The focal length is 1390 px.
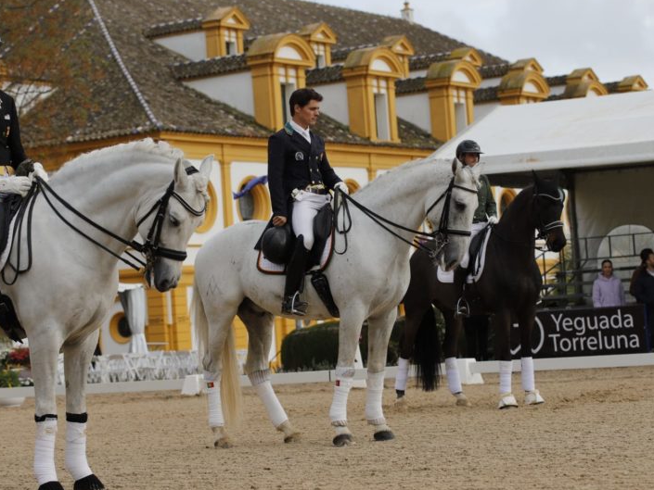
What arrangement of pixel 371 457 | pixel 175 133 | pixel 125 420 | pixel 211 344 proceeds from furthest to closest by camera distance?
pixel 175 133 → pixel 125 420 → pixel 211 344 → pixel 371 457

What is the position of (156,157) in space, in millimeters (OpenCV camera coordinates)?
(-1127, -576, 9178)

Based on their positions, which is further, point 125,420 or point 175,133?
point 175,133

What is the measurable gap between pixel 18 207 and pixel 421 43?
4993cm

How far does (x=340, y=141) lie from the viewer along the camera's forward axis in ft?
143

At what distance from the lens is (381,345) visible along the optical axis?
12.0 m

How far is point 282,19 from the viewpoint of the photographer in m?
51.2

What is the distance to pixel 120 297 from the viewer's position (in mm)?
32263

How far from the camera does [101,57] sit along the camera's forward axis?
39680mm

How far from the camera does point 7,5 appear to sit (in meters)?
32.4

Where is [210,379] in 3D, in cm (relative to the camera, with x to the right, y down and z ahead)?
(-105, 121, 1247)

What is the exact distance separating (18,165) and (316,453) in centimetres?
329

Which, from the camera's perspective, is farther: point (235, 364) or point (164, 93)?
point (164, 93)

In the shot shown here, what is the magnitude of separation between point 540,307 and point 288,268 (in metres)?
13.7

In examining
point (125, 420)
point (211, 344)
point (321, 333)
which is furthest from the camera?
point (321, 333)

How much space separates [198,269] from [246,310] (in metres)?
0.58

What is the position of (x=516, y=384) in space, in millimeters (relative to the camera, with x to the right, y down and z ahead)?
(2640, 1956, 19528)

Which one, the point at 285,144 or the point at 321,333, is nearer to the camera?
the point at 285,144

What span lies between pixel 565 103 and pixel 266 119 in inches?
652

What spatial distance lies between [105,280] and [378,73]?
121 feet

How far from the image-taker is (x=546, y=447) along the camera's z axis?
1028 cm

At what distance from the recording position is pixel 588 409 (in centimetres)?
1378

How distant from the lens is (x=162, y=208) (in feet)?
29.2
